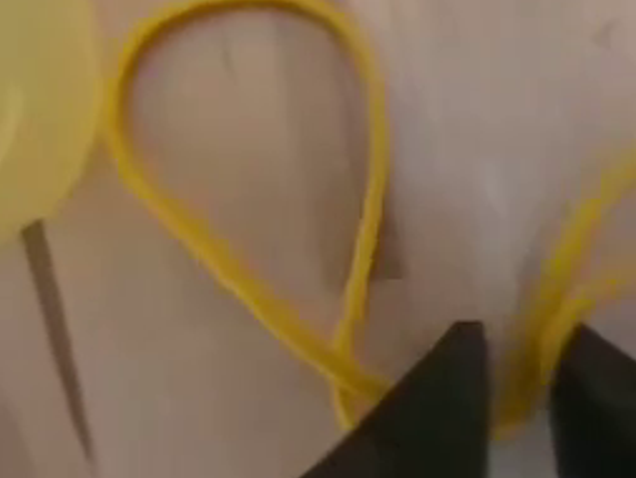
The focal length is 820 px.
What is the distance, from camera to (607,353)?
0.090m

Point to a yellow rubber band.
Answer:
(240,1)

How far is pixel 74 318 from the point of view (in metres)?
0.100

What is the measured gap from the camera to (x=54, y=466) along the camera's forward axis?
0.325 ft

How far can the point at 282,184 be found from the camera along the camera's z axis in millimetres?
93

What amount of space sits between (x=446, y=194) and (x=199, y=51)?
32 mm

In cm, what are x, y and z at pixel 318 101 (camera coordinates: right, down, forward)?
(0.0, -1.5, 9.2)

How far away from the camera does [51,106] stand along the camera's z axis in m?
0.096

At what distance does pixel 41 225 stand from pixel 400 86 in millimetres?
45

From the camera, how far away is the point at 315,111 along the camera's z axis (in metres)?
0.092

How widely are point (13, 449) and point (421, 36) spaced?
0.216ft

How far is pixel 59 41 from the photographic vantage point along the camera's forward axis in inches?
3.78

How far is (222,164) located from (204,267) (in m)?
0.012

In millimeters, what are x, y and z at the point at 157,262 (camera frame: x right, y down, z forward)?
(-18, 3, 98)

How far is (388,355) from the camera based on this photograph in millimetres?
94
